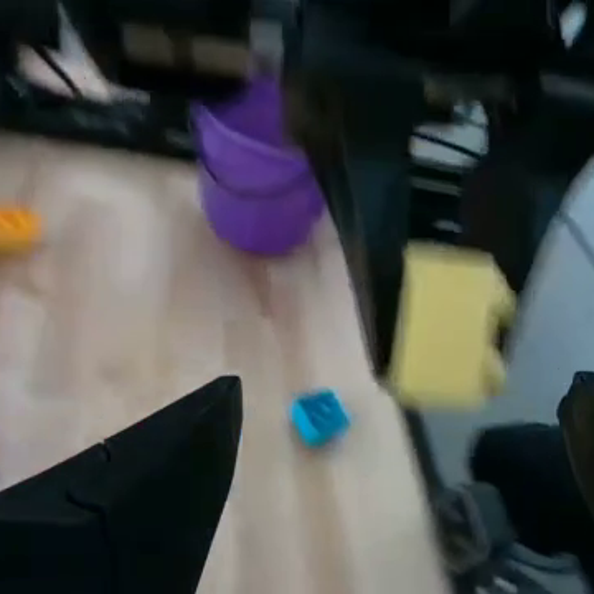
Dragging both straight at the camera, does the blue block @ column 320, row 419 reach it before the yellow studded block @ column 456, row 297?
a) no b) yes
a)
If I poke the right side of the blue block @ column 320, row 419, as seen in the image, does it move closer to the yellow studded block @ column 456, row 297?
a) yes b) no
b)
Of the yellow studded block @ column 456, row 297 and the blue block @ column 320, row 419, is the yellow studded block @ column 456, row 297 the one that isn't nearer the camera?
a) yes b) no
b)
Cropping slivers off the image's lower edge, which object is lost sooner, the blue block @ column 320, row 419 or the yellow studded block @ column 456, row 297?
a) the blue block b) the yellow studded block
a)
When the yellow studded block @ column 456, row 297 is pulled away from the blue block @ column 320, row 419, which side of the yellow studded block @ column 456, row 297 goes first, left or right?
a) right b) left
a)
